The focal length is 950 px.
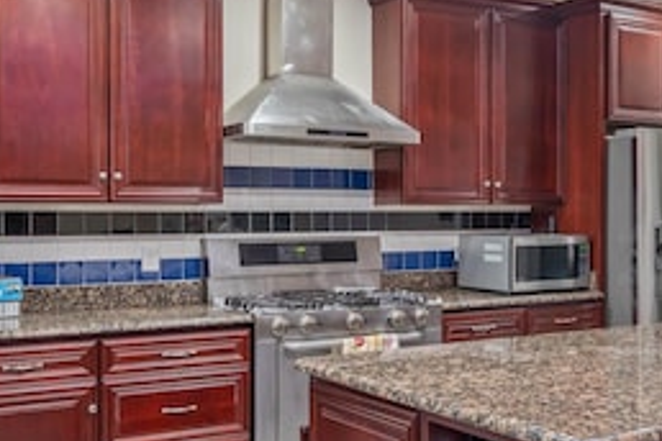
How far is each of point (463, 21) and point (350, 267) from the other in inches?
53.3

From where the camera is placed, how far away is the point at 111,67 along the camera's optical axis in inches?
155

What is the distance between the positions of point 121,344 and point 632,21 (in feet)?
9.74

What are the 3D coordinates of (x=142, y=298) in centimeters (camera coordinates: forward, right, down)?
(425, -79, 34)

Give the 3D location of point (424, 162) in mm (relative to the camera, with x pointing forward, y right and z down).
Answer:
(4650, 467, -282)

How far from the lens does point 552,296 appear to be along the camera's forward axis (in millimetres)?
4580

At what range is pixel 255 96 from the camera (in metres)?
4.29

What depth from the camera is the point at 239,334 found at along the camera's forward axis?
12.7 feet

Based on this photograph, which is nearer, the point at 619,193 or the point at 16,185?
the point at 16,185

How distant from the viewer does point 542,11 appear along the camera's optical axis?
4.95m

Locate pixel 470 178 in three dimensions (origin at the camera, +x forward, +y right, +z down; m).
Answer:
(4.77, 0.71, -0.21)

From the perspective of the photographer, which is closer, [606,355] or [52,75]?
[606,355]

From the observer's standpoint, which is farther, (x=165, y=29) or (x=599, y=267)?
(x=599, y=267)

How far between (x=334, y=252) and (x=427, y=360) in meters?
2.06

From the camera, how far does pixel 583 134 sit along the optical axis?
15.9ft

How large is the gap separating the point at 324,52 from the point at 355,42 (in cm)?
34

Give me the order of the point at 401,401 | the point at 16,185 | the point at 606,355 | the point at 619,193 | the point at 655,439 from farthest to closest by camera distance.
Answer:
the point at 619,193, the point at 16,185, the point at 606,355, the point at 401,401, the point at 655,439

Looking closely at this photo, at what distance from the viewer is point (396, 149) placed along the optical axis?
15.3 feet

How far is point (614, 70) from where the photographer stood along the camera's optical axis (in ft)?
15.4

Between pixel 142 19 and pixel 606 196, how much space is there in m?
2.37

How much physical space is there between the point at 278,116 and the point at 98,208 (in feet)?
2.70

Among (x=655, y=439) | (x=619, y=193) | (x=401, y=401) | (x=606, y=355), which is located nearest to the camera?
(x=655, y=439)

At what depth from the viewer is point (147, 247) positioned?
4284 millimetres
